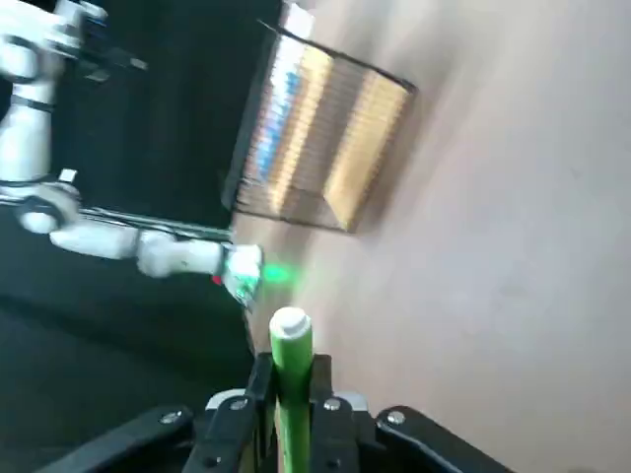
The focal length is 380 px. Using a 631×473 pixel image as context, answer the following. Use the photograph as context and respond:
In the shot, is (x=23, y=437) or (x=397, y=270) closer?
(x=397, y=270)

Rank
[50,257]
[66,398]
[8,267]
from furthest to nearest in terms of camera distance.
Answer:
[50,257] > [8,267] > [66,398]

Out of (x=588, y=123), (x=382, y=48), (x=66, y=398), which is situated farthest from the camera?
(x=66, y=398)

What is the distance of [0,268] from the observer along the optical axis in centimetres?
122.8

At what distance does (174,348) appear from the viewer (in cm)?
115.1

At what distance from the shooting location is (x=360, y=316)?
2.183 feet

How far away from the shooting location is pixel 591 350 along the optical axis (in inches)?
12.51

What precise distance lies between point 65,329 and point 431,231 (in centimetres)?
108.7

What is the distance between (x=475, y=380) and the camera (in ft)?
1.38

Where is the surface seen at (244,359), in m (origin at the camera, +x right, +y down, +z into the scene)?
(-0.225, 0.374, 1.178)

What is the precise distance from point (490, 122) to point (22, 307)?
4.308 feet

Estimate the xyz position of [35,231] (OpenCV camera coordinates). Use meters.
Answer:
(-0.769, -0.020, 1.037)

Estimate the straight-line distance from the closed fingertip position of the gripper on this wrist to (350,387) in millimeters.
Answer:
546

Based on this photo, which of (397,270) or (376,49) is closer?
(397,270)

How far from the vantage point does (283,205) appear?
0.68 m

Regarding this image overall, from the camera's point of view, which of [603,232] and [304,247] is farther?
[304,247]

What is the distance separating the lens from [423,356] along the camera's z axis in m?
0.50

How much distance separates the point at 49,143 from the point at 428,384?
110.9cm

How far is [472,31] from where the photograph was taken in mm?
517

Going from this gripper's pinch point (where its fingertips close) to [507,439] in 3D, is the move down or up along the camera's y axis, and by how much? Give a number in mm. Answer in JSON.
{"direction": "down", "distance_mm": 145}

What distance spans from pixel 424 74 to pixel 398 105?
6.3cm

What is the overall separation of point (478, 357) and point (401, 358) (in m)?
0.14

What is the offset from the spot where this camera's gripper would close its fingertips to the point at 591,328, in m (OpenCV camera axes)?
(0.241, 0.022, 0.165)

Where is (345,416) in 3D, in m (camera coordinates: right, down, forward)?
(0.008, 0.048, 0.102)

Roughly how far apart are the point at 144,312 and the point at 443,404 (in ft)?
3.51

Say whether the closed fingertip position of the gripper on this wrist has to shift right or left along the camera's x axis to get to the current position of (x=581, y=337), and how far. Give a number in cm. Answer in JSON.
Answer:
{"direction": "right", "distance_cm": 23.6}

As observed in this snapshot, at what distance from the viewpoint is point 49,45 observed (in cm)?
87.6
